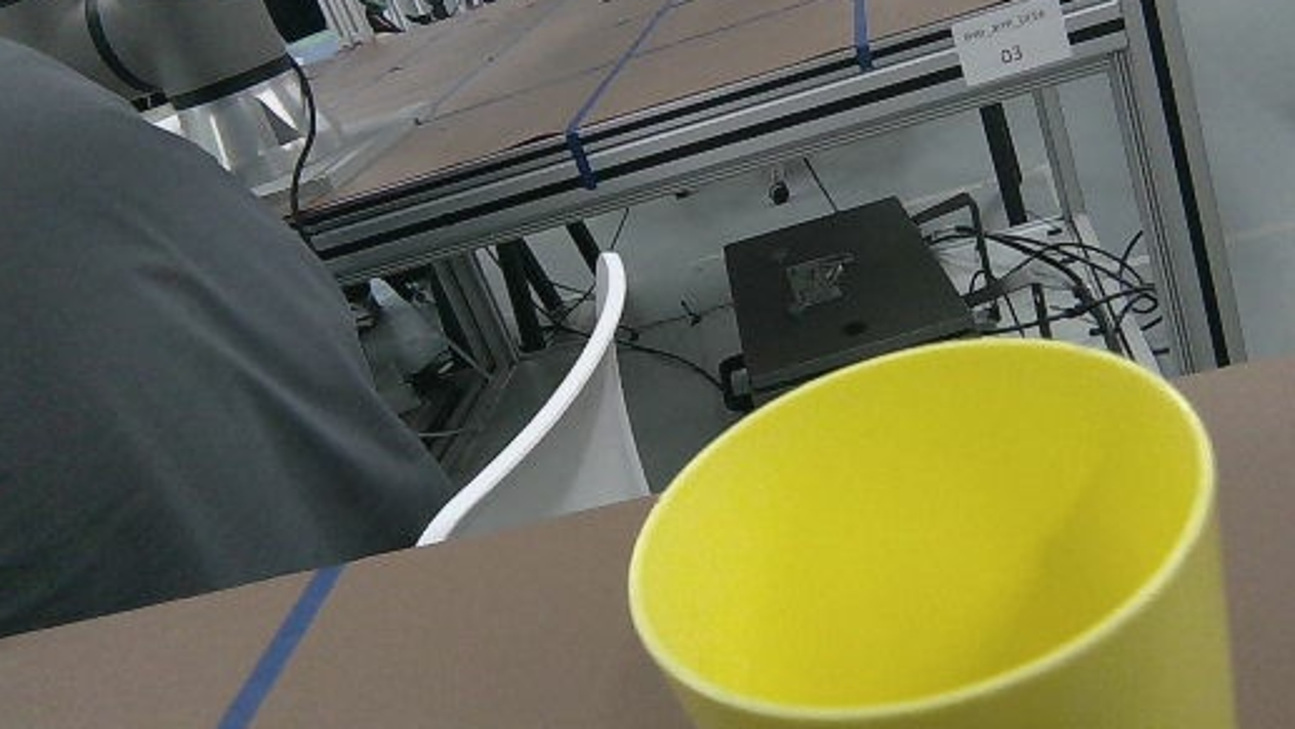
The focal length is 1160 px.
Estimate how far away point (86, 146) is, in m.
0.662
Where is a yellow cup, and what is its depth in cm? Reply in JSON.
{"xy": [925, 597], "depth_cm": 19.9}
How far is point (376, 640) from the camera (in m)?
0.321
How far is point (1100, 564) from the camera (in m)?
0.182
